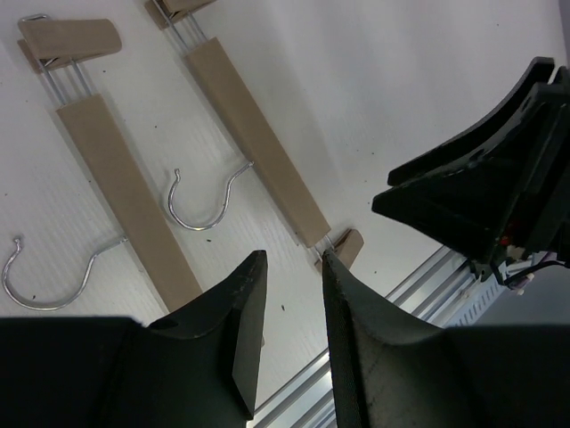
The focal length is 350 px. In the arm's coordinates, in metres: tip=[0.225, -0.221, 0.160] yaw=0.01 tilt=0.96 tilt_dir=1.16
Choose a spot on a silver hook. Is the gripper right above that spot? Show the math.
Silver hook: at (38, 307)
Spot straight below the gripper: (199, 235)
Gap right in the image ≈ -0.107 m
Gap up in the image ≈ -0.043 m
Image right, in the arm's axes = (cos(yaw), sin(yaw)) = (cos(0.01), sin(0.01)) = (1.000, 0.010)
Image up, in the arm's axes = (-sin(yaw), cos(yaw)) = (-0.010, 1.000)
Move = gap right × image right + gap up × image up = -0.107 × (1.000, 0.010) + (-0.043) × (-0.010, 1.000) = (-0.107, -0.044) m
Goal = tip + move = (0.225, -0.221) + (-0.107, -0.044) = (0.118, -0.265) m
Length of the move = √((-0.107)² + (-0.044)²) = 0.116 m
Lined up (within 0.02 m)? 0.116 ≥ 0.02, so no
